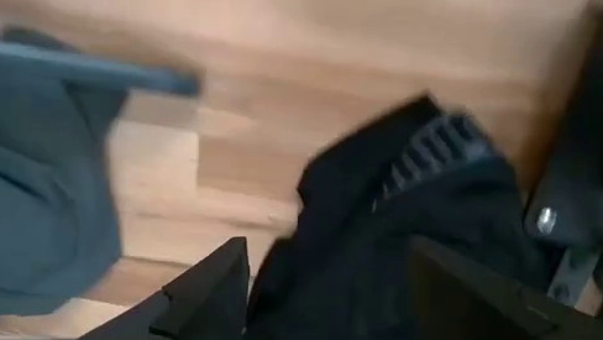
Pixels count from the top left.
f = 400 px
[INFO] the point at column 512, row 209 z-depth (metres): 0.187
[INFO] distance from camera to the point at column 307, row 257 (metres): 0.214
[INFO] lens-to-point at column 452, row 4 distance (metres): 0.173
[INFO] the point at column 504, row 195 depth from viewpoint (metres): 0.186
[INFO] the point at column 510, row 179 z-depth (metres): 0.186
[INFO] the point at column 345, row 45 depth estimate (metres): 0.180
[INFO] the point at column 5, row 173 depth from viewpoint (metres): 0.205
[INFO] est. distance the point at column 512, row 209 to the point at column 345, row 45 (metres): 0.108
